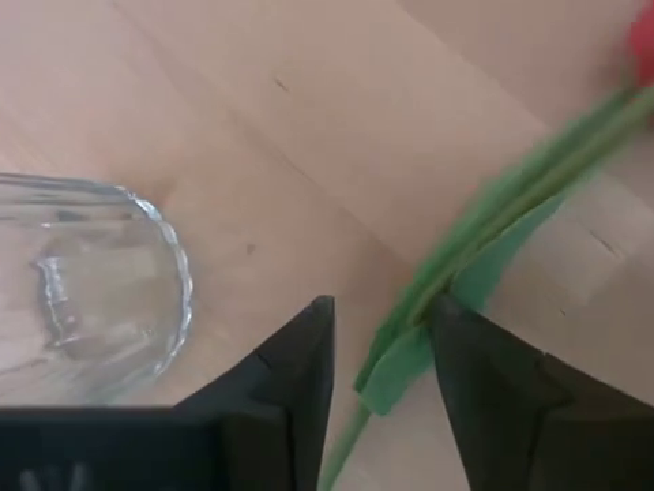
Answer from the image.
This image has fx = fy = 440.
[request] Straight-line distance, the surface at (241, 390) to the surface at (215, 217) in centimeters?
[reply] 6.8cm
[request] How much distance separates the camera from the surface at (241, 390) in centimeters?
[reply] 6.2cm
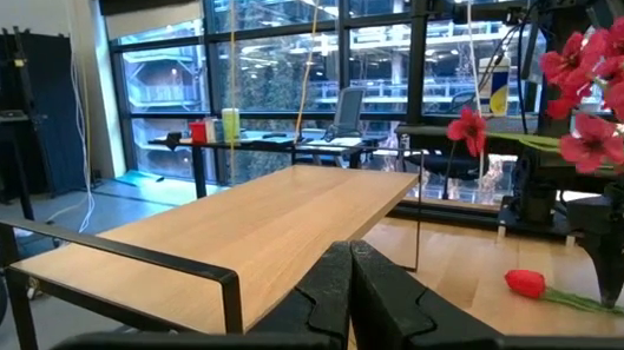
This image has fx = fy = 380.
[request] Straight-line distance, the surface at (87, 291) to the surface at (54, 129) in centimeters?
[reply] 395.2cm
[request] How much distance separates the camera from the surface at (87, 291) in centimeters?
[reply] 23.4cm
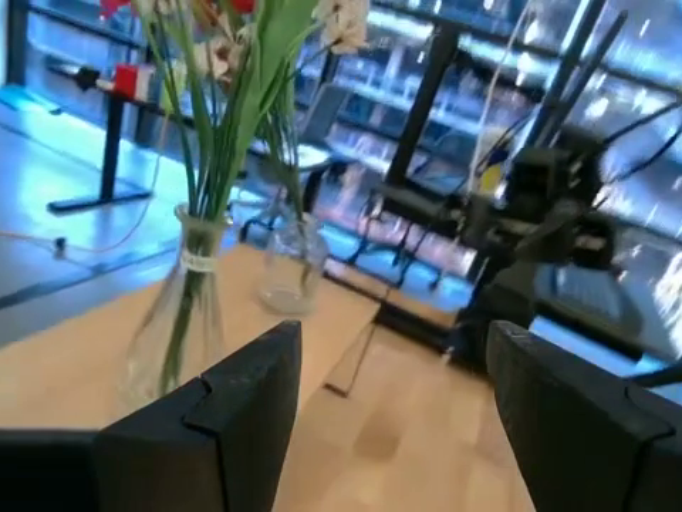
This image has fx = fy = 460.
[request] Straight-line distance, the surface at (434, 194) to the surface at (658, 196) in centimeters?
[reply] 269.2cm
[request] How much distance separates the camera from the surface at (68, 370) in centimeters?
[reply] 32.1cm
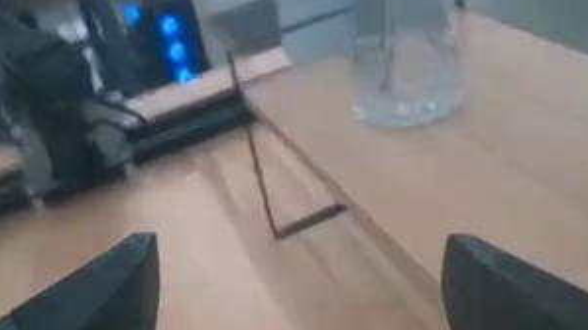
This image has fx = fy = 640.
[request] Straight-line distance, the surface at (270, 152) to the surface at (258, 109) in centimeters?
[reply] 23.8cm
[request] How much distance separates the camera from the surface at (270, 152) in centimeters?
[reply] 68.7cm
